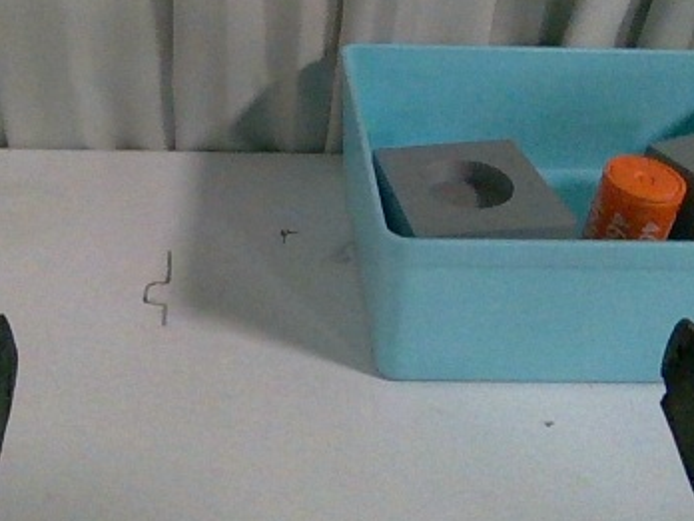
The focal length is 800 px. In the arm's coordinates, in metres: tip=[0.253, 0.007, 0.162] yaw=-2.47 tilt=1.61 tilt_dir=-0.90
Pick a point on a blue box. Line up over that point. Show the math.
Blue box: pixel (533, 310)
Going straight down, the gripper lands: below the picture
Gap right in the picture: about 0.143 m
Gap up in the picture: about 0.246 m
Picture right, in the arm's axes = (cos(yaw), sin(yaw)) = (cos(-2.47), sin(-2.47)) = (-0.783, -0.622)
Picture up, in the arm's axes = (-sin(yaw), cos(yaw)) = (0.622, -0.783)
Move = gap right * picture right + gap up * picture up = 0.143 * (-0.783, -0.622) + 0.246 * (0.622, -0.783) = (0.041, -0.282) m
New position = tip + move = (0.253, 0.007) + (0.041, -0.282) = (0.294, -0.275) m
Length of the move = sqrt(0.041^2 + (-0.282)^2) = 0.285 m
Lined up already (within 0.02 m)? 0.285 >= 0.02, so no
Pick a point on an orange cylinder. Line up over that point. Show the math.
Orange cylinder: pixel (639, 198)
Going straight down, the gripper lands: below the picture
Gap right in the picture: about 0.214 m
Gap up in the picture: about 0.303 m
Picture right, in the arm's axes = (cos(yaw), sin(yaw)) = (cos(-2.47), sin(-2.47)) = (-0.783, -0.622)
Picture up, in the arm's axes = (-sin(yaw), cos(yaw)) = (0.622, -0.783)
Move = gap right * picture right + gap up * picture up = 0.214 * (-0.783, -0.622) + 0.303 * (0.622, -0.783) = (0.021, -0.370) m
New position = tip + move = (0.253, 0.007) + (0.021, -0.370) = (0.274, -0.363) m
Length of the move = sqrt(0.021^2 + (-0.370)^2) = 0.371 m
Lined up already (within 0.02 m)? 0.371 >= 0.02, so no
